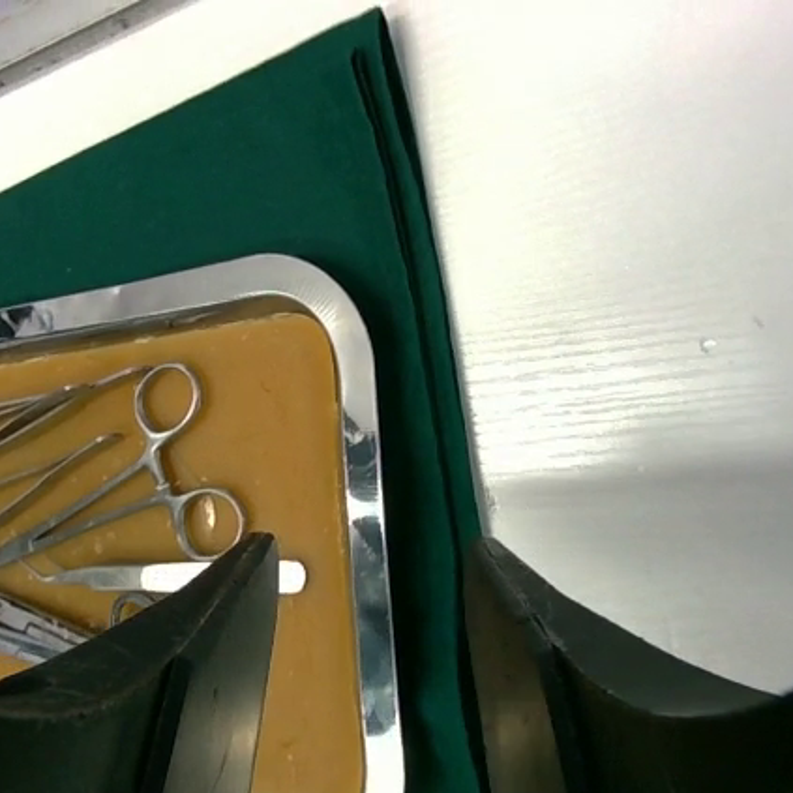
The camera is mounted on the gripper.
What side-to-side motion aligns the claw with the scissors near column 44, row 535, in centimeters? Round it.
12 centimeters left
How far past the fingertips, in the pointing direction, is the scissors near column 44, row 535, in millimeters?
Approx. 70 millimeters
